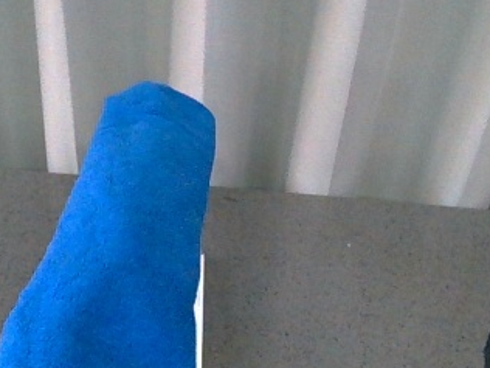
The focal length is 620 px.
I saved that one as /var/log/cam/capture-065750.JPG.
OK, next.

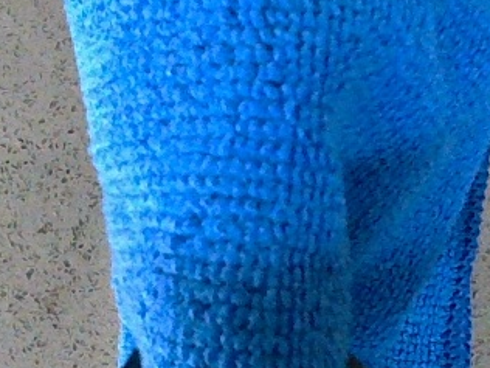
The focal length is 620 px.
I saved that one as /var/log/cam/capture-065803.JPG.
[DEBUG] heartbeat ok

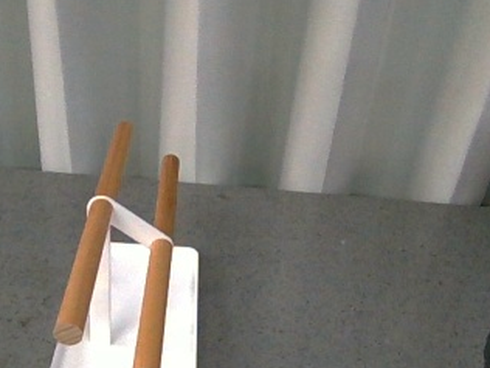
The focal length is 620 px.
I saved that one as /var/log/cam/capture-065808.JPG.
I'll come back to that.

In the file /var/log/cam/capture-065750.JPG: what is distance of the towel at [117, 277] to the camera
0.309 m

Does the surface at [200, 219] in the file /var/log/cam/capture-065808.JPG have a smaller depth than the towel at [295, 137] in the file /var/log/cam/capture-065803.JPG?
no

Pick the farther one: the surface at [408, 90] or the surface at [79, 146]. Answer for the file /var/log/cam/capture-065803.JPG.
the surface at [79, 146]

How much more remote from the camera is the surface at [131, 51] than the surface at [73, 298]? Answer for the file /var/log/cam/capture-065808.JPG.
0.344 m

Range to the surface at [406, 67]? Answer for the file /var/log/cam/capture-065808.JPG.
0.678 m

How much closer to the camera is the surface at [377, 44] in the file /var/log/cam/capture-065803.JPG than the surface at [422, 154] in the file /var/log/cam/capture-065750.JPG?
0.647 m

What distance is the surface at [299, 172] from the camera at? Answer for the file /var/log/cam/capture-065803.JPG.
0.067 m

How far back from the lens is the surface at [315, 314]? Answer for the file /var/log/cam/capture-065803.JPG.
0.067 m

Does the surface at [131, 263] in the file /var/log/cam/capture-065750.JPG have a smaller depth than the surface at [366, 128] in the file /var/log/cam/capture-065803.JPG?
no

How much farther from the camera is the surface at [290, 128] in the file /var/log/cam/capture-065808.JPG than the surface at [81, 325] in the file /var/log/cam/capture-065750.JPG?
0.417 m

